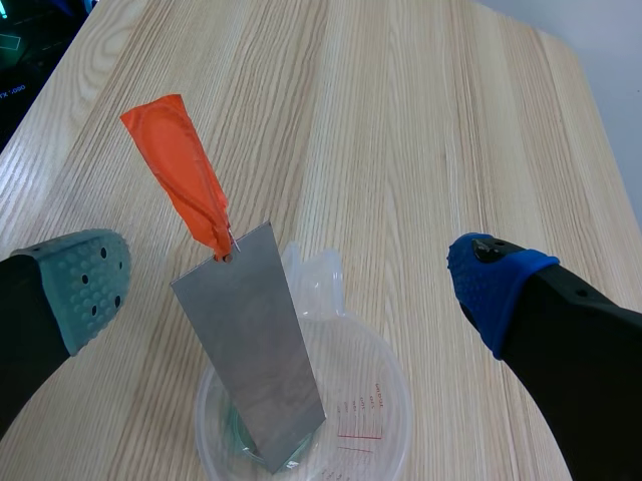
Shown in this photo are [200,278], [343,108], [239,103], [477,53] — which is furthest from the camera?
[477,53]

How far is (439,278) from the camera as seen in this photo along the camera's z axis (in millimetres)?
324

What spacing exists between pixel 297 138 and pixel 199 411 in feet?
0.738

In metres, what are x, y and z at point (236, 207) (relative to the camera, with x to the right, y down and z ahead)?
(-0.068, -0.023, 0.294)

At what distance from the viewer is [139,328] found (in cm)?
23.7

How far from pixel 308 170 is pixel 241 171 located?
56 millimetres

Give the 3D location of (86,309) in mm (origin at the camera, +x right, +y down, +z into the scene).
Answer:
(-58, 17, 93)

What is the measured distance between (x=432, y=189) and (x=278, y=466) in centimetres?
25.9

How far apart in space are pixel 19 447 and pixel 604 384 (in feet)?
0.831

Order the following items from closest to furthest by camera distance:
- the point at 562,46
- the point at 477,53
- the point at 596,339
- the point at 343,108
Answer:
the point at 596,339
the point at 343,108
the point at 477,53
the point at 562,46

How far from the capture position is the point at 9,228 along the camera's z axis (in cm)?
23.8

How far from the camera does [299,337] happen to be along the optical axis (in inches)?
7.48

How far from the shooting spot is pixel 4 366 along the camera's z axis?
0.238ft

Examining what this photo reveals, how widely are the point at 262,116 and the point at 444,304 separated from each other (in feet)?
0.721

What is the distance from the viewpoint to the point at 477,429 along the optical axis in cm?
27.6

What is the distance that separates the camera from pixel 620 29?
21.40 inches

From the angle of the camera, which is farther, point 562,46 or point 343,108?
point 562,46

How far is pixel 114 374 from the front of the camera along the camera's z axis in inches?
8.73

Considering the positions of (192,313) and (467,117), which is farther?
(467,117)

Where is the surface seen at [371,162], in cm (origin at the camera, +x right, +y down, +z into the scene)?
(4.0, -6.8, 35.6)

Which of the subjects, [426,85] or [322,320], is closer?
[322,320]

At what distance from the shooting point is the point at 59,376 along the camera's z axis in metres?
0.213

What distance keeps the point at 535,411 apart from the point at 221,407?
0.234 meters
